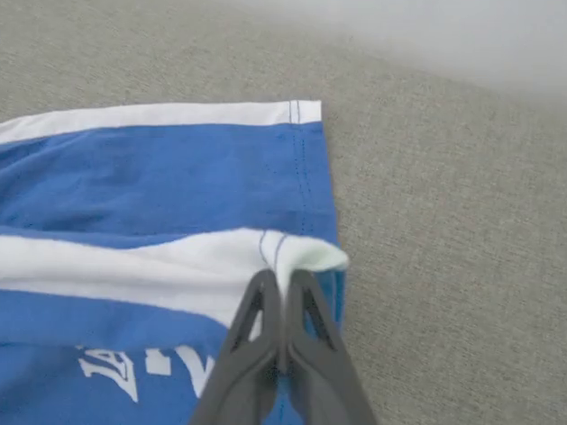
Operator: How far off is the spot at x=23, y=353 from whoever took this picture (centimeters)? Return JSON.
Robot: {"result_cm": 16.1}
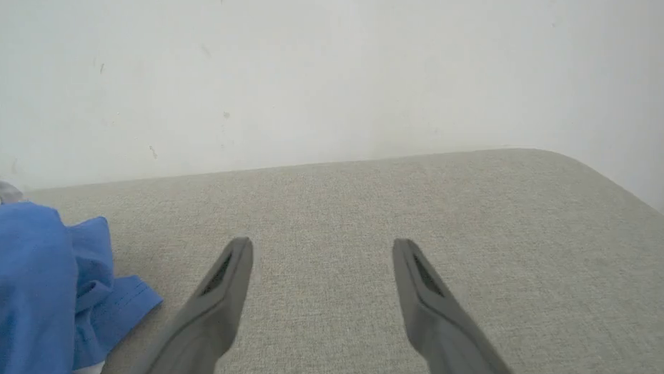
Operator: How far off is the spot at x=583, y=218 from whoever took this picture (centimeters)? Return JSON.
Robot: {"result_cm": 30.6}
